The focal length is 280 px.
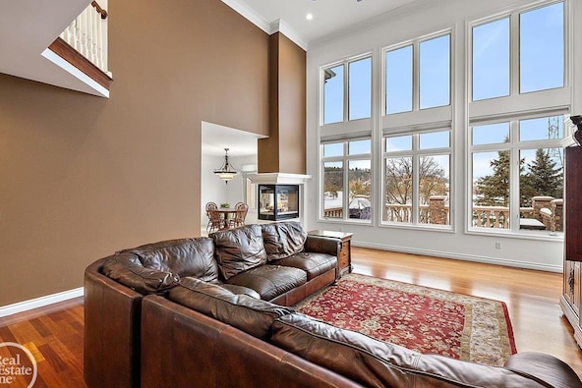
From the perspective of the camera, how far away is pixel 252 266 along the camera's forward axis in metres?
3.14

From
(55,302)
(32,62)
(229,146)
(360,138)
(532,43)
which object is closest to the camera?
(32,62)

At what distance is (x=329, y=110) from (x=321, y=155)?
1194mm

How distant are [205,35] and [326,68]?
11.0 ft

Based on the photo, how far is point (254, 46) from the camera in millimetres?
6130

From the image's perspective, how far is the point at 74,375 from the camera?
2091 millimetres

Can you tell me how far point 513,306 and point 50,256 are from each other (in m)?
5.51

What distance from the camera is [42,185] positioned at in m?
3.31

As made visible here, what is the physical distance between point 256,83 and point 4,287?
5218 millimetres

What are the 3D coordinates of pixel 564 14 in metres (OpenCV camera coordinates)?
(4.51, -2.97, 4.48)

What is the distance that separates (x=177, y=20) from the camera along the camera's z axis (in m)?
4.64

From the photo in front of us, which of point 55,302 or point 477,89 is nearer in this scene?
point 55,302

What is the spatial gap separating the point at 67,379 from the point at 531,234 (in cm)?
636

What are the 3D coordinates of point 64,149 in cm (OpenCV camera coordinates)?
(-278, -55, 346)

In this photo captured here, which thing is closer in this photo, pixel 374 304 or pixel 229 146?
pixel 374 304

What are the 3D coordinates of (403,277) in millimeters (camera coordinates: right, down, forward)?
(1726, 1275, 4276)

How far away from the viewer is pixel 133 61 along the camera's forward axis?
4.09 metres

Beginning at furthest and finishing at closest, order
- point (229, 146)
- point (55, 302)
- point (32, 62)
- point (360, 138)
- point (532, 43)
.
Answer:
point (229, 146), point (360, 138), point (532, 43), point (55, 302), point (32, 62)

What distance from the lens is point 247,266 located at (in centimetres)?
307

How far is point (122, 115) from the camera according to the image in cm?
399

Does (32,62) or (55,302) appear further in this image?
(55,302)

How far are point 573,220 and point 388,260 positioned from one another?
3019mm

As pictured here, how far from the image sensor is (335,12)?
5958 millimetres
